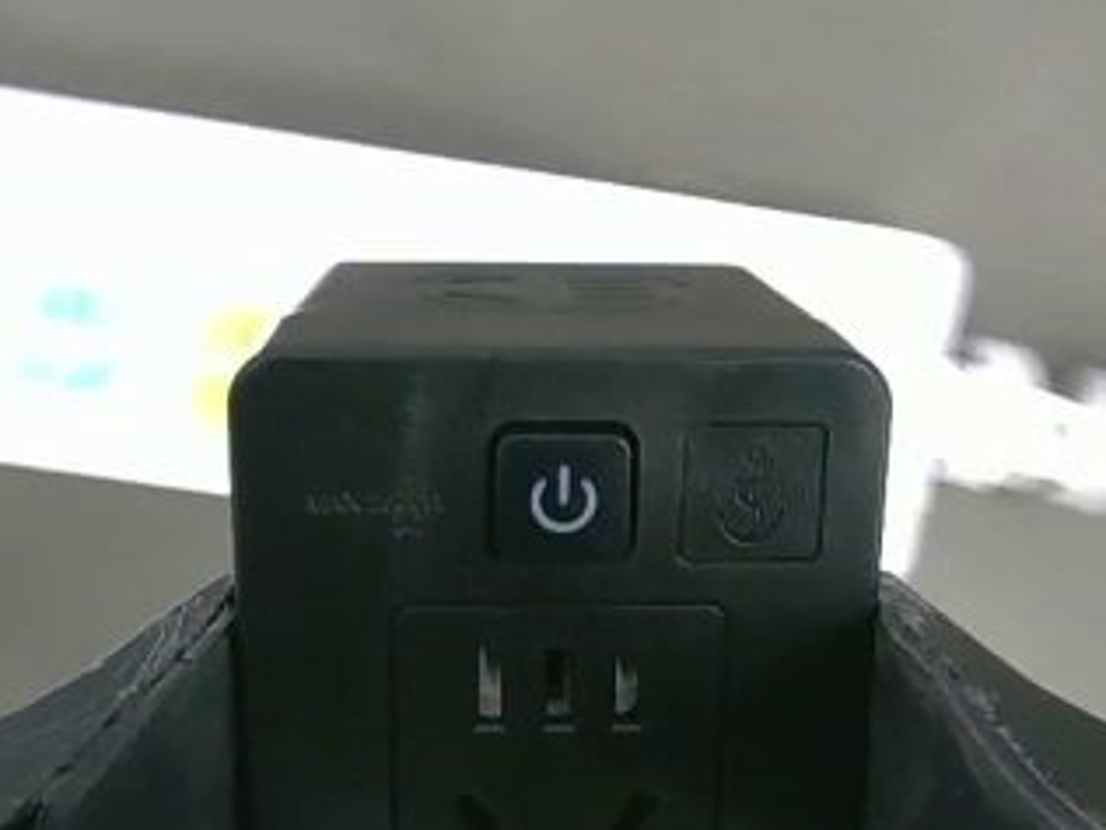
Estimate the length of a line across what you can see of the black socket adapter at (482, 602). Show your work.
Actual size ≈ 5.7 cm
Opposite edges: (239, 602), (873, 602)
Apparent size = 873 − 239 = 634 px
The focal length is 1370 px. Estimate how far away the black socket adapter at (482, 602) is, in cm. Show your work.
Distance from the camera = focal length × actual size / apparent size = 1370 × 5.7 / 634 = 12.3 cm
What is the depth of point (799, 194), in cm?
32.2
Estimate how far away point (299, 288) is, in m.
0.291
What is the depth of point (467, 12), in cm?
31.3
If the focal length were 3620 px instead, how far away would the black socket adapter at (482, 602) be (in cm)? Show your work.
Distance from the camera = focal length × actual size / apparent size = 3620 × 5.7 / 634 = 32.5 cm
